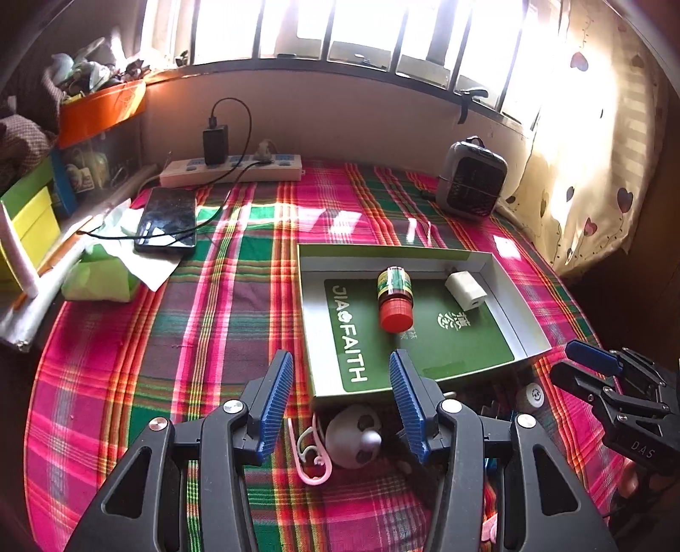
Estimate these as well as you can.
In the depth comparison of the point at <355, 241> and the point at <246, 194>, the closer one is the point at <355, 241>.
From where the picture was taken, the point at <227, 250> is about 0.265 m away.
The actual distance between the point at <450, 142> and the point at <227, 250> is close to 0.527 m.
